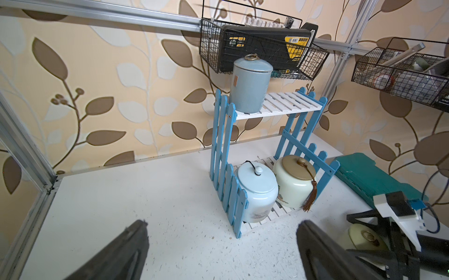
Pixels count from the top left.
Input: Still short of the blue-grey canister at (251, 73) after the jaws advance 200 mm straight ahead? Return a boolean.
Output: true
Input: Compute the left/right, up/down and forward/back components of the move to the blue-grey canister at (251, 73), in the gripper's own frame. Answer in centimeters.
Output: right by 5.1, up by 5.9, forward by 24.8
